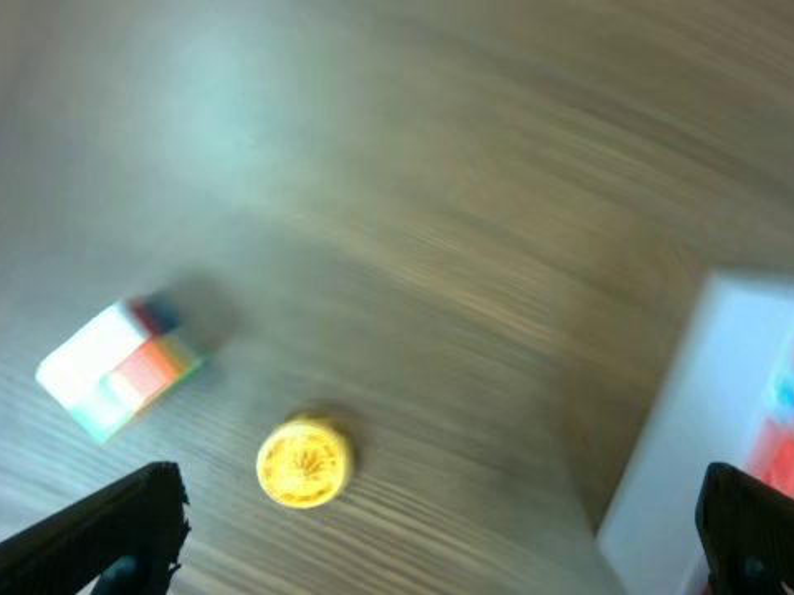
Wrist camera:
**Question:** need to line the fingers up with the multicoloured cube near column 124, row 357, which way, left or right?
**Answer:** left

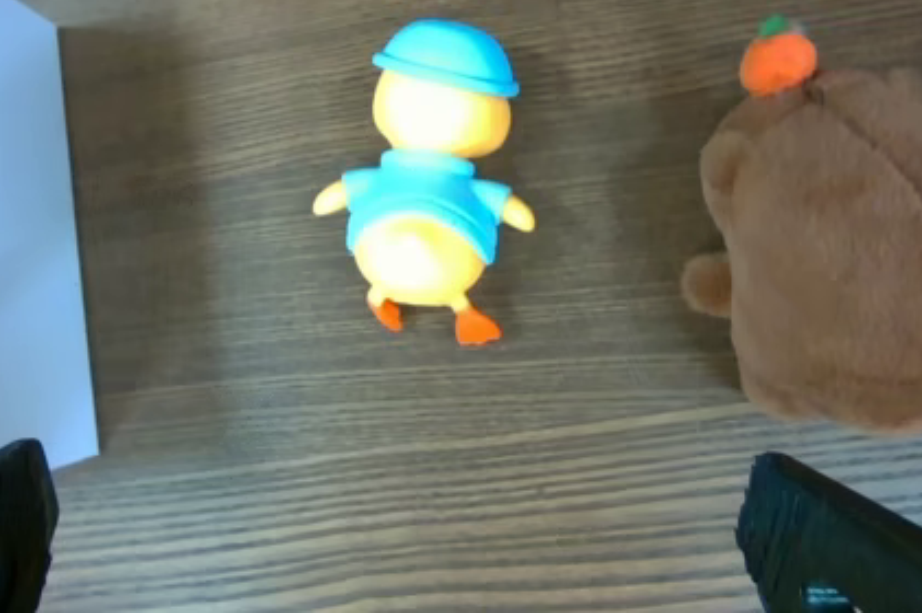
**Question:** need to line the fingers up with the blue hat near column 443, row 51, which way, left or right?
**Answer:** right

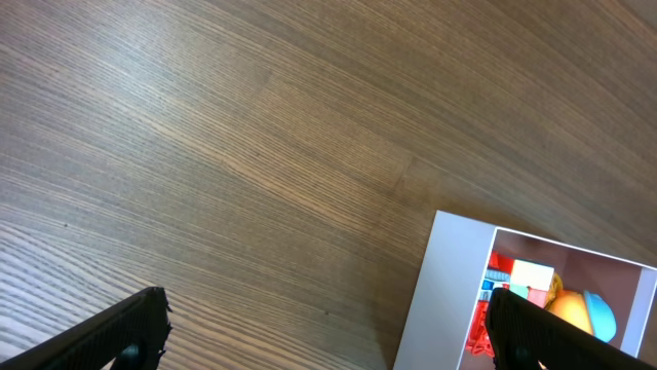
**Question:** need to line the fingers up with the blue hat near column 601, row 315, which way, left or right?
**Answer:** right

